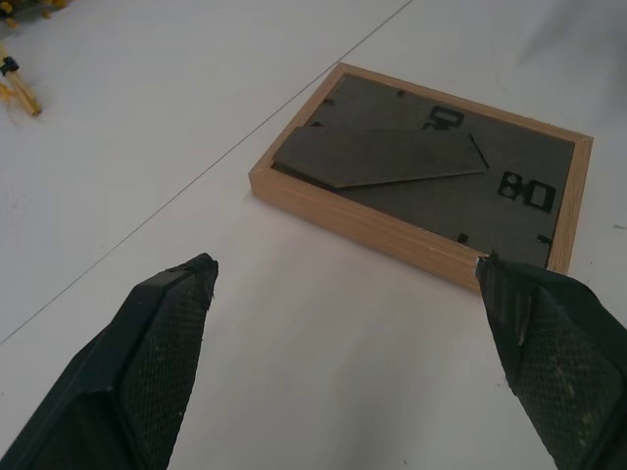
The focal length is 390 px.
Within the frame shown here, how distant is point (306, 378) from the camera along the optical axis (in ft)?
0.612

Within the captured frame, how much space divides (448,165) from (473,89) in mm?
124

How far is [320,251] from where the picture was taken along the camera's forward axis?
0.737 feet

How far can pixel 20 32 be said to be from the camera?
35.7 centimetres

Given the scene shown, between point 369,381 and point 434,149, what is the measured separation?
134 mm

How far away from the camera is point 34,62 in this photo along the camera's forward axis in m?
0.333

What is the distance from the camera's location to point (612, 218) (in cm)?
23.4

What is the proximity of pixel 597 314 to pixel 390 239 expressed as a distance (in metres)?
0.140

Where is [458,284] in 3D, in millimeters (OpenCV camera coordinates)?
(78, 26, 206)

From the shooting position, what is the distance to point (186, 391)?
8.1cm

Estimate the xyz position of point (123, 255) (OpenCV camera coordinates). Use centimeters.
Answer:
(-11.1, 1.1, 22.6)

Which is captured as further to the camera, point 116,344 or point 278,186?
point 278,186

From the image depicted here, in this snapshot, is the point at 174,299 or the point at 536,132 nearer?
the point at 174,299

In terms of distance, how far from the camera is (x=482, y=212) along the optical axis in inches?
7.98

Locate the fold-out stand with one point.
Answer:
[382, 158]

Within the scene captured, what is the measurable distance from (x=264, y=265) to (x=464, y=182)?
0.121m

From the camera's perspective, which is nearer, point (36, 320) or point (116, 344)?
point (116, 344)

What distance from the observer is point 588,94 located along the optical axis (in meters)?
0.296
